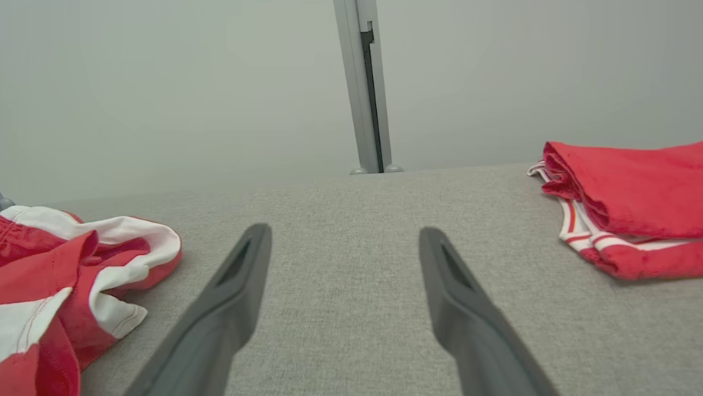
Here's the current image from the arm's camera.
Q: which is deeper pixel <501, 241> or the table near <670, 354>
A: Pixel <501, 241> is more distant.
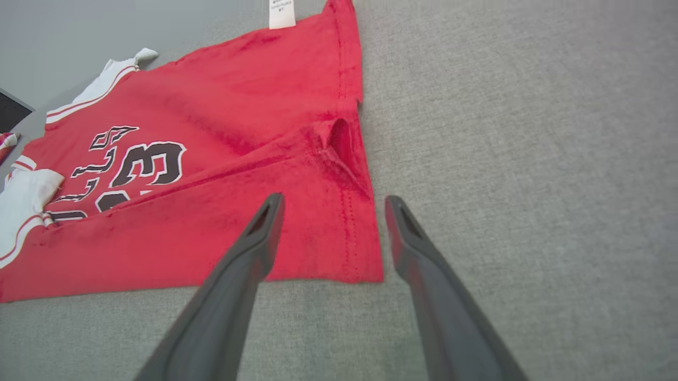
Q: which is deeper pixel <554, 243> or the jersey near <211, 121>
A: The jersey near <211, 121> is more distant.
